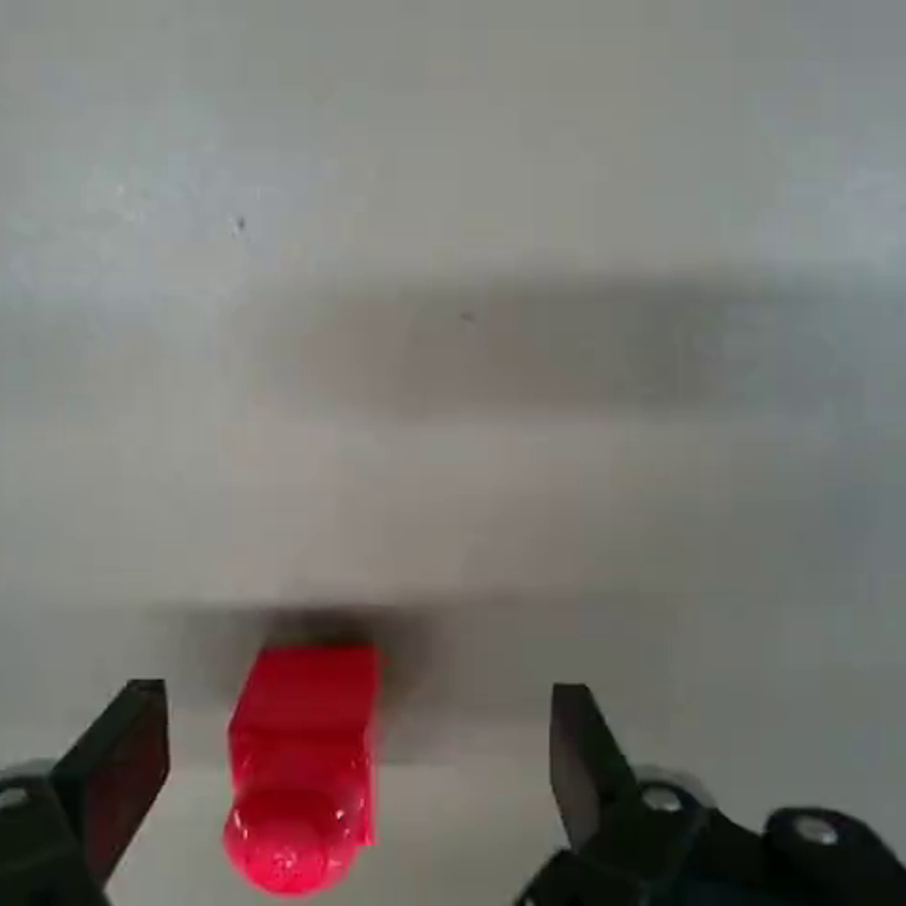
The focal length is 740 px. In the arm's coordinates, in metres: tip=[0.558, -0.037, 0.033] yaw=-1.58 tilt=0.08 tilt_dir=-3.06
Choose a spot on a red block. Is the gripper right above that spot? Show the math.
Red block: pixel (299, 822)
Going straight down, the gripper lands at: (369, 647)
Gap right in the picture ≈ -0.011 m
Gap up in the picture ≈ -0.014 m
Picture right, in the arm's axes = (cos(yaw), sin(yaw)) = (cos(-1.58), sin(-1.58)) = (-0.009, -1.000)
Picture up, in the arm's axes = (-sin(yaw), cos(yaw)) = (1.000, -0.009)
Move = gap right * picture right + gap up * picture up = -0.011 * (-0.009, -1.000) + (-0.014) * (1.000, -0.009) = (-0.014, 0.011) m
Target = tip + move = (0.558, -0.037) + (-0.014, 0.011) = (0.544, -0.026) m
Distance to move = sqrt((-0.014)^2 + 0.011^2) = 0.018 m
Lined up (within 0.02 m)? 0.018 < 0.02, so yes
